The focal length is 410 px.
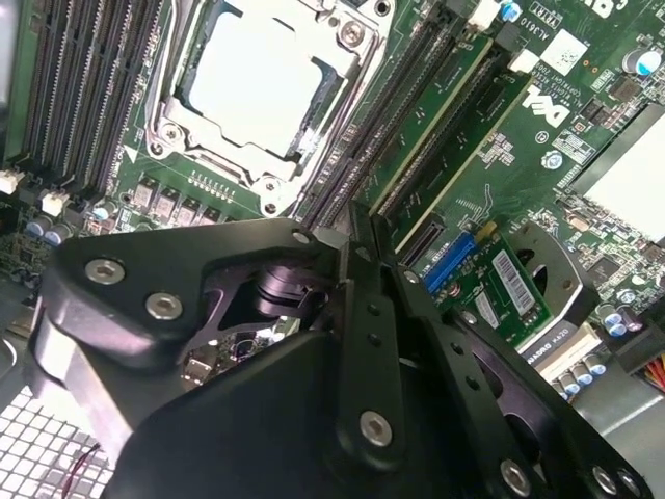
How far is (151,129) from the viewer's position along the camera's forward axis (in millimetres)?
173

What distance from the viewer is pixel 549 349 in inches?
5.38

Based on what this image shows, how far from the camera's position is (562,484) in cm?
8.2

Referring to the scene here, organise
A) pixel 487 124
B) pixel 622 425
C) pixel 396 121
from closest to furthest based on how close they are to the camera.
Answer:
pixel 487 124 → pixel 396 121 → pixel 622 425

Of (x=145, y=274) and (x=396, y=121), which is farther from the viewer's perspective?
(x=396, y=121)

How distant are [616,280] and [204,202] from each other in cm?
20.5

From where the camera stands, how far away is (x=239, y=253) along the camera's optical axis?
3.83 inches

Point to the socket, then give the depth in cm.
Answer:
[255,87], 15.9 cm

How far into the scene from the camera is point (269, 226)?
11.5cm

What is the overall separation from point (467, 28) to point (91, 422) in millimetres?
151

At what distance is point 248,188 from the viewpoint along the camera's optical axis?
0.186 metres

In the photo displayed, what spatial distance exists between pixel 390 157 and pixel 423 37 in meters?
0.046

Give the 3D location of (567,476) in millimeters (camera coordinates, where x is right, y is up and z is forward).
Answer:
(48, -46, 82)

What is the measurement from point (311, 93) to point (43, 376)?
12.7 centimetres

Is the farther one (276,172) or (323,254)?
(276,172)

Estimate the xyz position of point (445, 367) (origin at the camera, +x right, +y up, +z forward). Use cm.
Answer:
(2.5, -2.6, 8.8)

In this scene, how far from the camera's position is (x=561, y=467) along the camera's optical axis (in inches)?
3.33

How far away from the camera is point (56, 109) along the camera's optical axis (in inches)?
6.78
